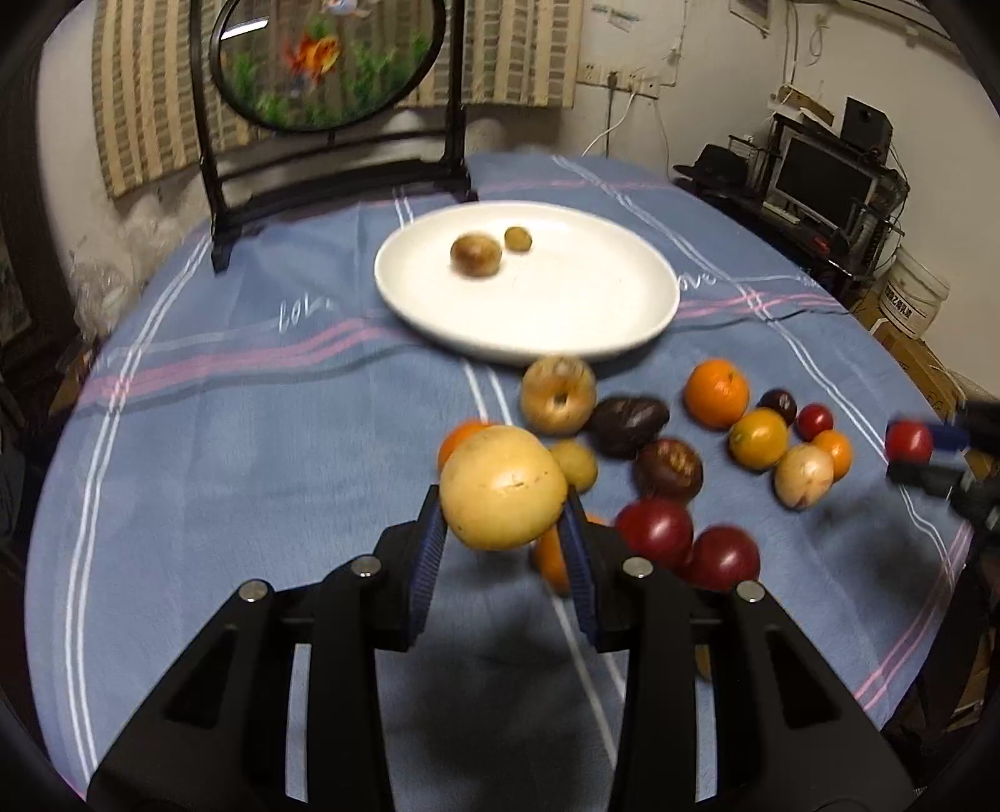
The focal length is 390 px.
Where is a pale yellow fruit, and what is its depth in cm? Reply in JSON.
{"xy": [504, 488], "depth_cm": 9.8}
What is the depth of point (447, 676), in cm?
13.0
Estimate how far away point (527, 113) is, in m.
0.963
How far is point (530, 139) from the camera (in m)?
1.030
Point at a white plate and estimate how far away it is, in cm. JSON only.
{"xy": [563, 325], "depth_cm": 28.8}
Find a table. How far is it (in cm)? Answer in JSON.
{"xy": [188, 438], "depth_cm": 19.7}
